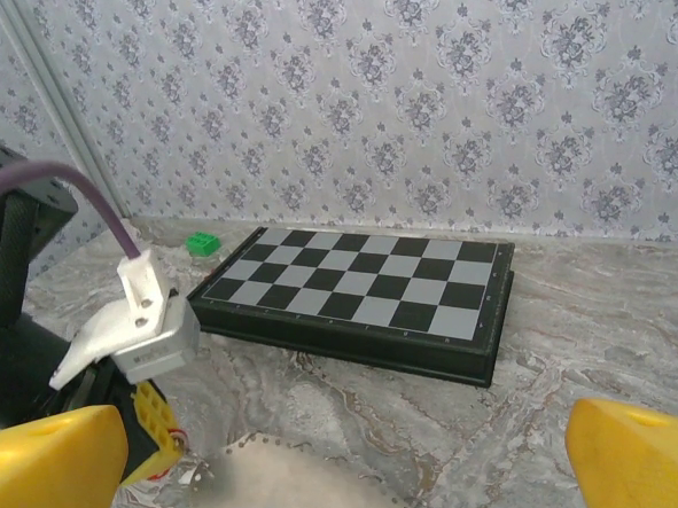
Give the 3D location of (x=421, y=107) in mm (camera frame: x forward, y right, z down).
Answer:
(585, 108, -192)

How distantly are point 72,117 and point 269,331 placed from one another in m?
0.641

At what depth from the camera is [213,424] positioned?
427 mm

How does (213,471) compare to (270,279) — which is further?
(270,279)

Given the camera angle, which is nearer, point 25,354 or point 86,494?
point 86,494

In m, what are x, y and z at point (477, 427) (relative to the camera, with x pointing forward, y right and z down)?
(0.372, 0.116, 0.145)

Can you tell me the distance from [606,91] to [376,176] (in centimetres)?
30.5

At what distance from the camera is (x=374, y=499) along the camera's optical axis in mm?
335

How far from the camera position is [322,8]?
22.25 inches

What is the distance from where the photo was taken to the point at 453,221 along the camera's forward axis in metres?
0.658

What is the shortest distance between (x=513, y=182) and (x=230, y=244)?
0.437 metres

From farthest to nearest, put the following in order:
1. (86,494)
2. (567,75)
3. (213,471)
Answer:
1. (567,75)
2. (213,471)
3. (86,494)

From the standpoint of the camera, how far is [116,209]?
36.42 inches

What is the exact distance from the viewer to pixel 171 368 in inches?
10.00

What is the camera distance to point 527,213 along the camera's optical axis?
1.992ft

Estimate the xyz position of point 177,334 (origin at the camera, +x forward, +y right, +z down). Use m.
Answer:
(0.246, -0.089, 0.044)

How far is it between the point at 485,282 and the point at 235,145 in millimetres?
474

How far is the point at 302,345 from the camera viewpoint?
1.593 feet

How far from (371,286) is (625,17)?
0.381m

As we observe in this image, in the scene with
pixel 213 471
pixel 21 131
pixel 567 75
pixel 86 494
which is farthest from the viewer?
pixel 21 131

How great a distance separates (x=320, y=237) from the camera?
60.4 cm

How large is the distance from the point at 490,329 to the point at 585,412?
1.086ft

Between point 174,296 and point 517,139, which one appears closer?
point 174,296
